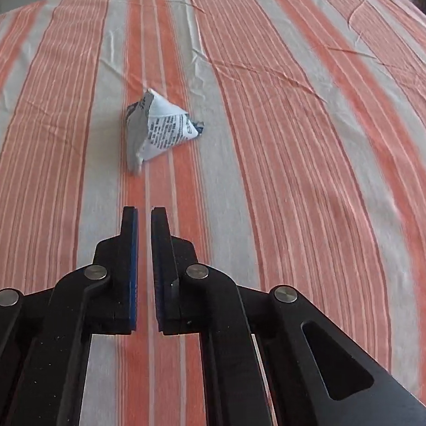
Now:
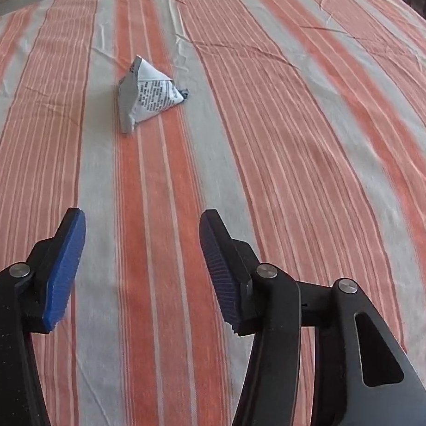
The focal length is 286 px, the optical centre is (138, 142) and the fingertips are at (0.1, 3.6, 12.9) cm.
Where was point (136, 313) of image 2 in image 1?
[133, 367]
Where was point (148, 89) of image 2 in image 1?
[159, 126]
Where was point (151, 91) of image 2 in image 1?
[162, 128]
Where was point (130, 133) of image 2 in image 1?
[137, 172]
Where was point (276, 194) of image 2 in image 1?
[289, 254]
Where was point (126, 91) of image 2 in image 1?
[135, 128]
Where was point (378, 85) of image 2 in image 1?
[405, 124]
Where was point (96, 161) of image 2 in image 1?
[99, 202]
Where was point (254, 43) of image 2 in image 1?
[279, 67]
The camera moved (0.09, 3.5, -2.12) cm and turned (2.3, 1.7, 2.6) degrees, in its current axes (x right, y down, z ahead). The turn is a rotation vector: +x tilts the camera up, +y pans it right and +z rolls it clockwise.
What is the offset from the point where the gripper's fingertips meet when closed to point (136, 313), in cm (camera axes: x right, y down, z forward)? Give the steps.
Same point in image 1: (133, 367)
Lens distortion: too large to triangulate
Estimated depth: about 13.6 cm
Right of the camera: about -0.1 cm
Down from the camera: about 9.4 cm
Offset = (right, down, depth) - fingertips = (-0.1, 9.4, 13.6) - (0.1, 3.6, 12.9) = (-0.2, 5.8, 0.7) cm
Would closing now pinch that exact spot? no
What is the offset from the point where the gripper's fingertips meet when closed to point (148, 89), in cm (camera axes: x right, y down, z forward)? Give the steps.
Same point in image 1: (159, 126)
Lens distortion: small
Without the rotation = (159, 126) rotated by (-2.3, -1.7, -2.6) degrees = (150, 137)
Disparity in y = 137 - 89 = 48 px
Pixels from centre = 137 - 142 = -5 px
Depth = (focal length * move down - pixels from centre * move ahead) / disparity = (286 * 3.5 - (-5) * (-2.12)) / 48 = (1001 - 10.6) / 48 = 990.4 / 48 = 20.6 cm
Right of the camera = (x - centre x) * depth / focal length = (148 - 138) * 20.6 / 286 = 0.7 cm
Down from the camera = (y - centre y) * depth / focal length = (89 - 142) * 20.6 / 286 = -3.8 cm
Offset = (right, down, depth) - fingertips = (0.7, -3.8, 20.6) - (0.1, 3.6, 12.9) = (0.6, -7.4, 7.7) cm
Would closing now pinch that exact spot? no
